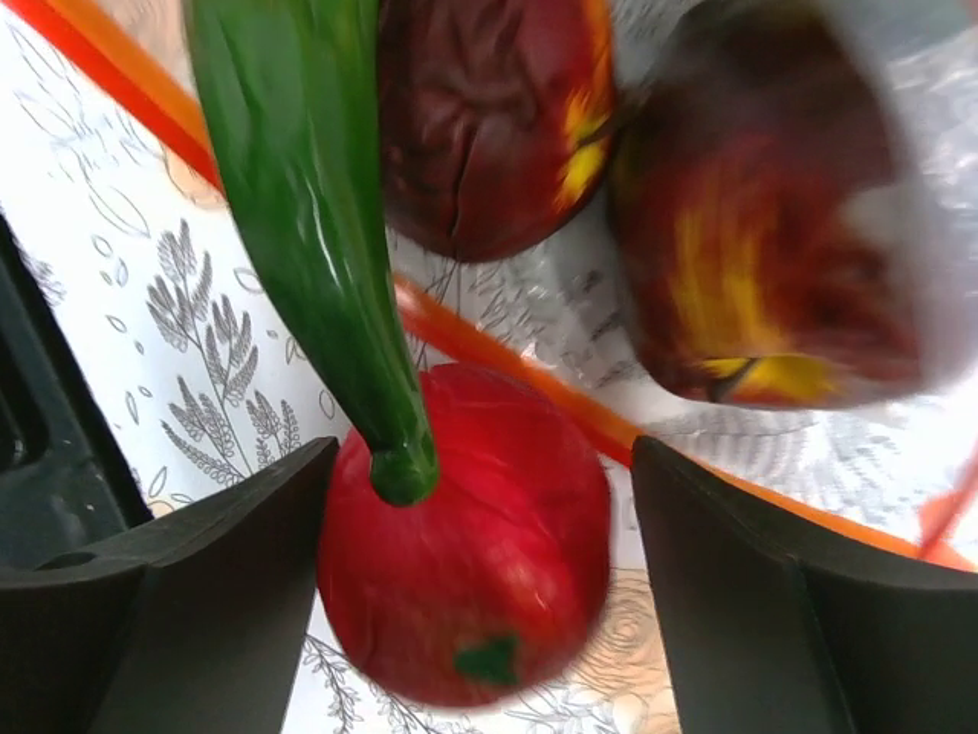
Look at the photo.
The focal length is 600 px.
> How far apart are the jaw tips and the food seen at (x=463, y=597)?
a. 2.4 centimetres b. 5.2 centimetres
b. 5.2 centimetres
> Must the jaws be moved left so they line up with the orange zip strip?
a. No b. Yes
b. Yes
> Would a 4 centimetres advance of the TCP along its approach vector fall short of the orange zip strip?
a. Yes b. No
a. Yes
